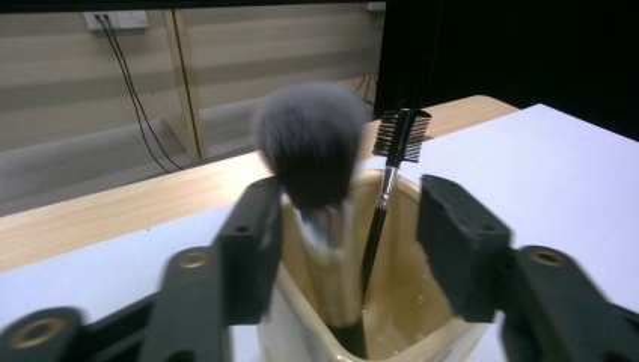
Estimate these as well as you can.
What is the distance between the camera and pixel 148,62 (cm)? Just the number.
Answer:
114.1
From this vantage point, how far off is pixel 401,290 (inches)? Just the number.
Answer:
7.2
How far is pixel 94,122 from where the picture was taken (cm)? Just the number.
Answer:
113.7
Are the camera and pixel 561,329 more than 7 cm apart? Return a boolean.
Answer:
False
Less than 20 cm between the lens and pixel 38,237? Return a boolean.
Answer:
False
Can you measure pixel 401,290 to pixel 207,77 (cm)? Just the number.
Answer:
131.8
